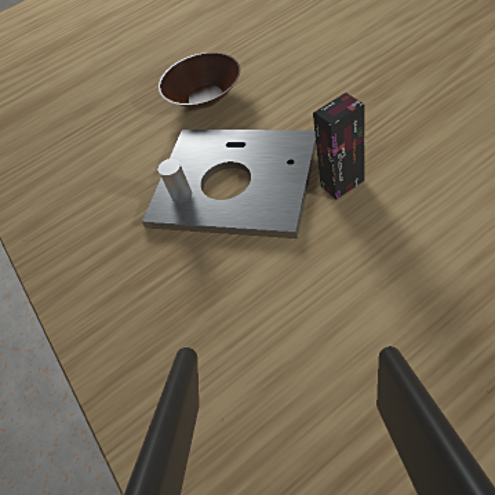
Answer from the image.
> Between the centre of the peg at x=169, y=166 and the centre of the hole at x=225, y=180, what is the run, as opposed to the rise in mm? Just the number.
44
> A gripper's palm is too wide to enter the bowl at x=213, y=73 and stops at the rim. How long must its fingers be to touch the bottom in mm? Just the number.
25
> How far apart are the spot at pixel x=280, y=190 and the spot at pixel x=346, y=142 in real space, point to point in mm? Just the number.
78
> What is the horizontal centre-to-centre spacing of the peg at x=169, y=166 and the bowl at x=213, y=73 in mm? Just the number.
157
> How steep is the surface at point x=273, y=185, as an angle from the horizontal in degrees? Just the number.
0
